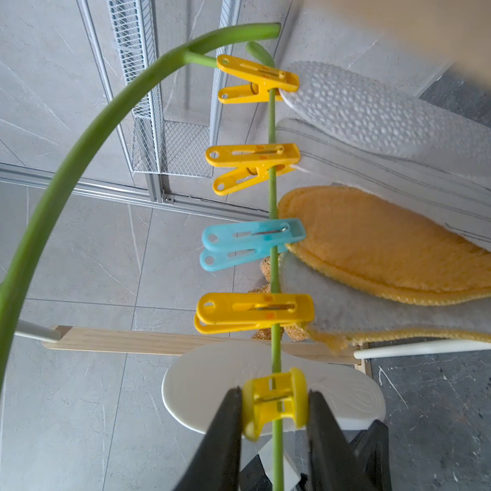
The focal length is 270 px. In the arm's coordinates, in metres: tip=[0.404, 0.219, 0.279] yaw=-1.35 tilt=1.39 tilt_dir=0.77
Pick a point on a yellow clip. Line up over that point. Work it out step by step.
Yellow clip: pixel (273, 401)
Where the gripper would land: (279, 402)
Offset right in the image ≈ -0.002 m
Offset up in the image ≈ -0.001 m
Image right, in the arm's axes = (cos(yaw), sin(yaw)) = (cos(-1.35), sin(-1.35)) = (0.219, -0.976)
Image up, in the arm's axes = (-sin(yaw), cos(yaw)) = (0.976, 0.219)
Move = offset right × image right + offset up × image up = -0.002 × (0.219, -0.976) + (-0.001) × (0.976, 0.219) = (-0.001, 0.002) m
Target = tip + move = (0.404, 0.219) + (-0.001, 0.002) = (0.403, 0.221) m
Length of the move = √((-0.001)² + 0.002²) = 0.002 m
Lined up already (within 0.02 m)? 0.002 < 0.02, so yes
